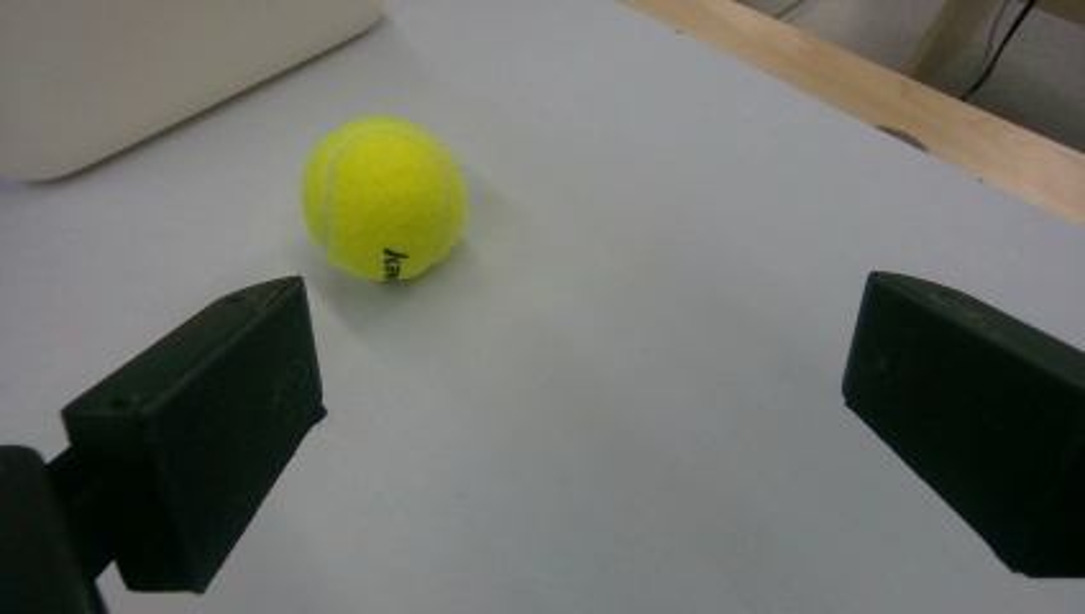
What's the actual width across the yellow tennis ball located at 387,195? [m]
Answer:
~0.061 metres
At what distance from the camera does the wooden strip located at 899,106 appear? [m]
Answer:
~0.363 metres
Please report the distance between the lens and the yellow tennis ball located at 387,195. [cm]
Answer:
~20.4 centimetres
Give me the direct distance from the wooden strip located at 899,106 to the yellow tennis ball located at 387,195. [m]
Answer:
~0.344 metres
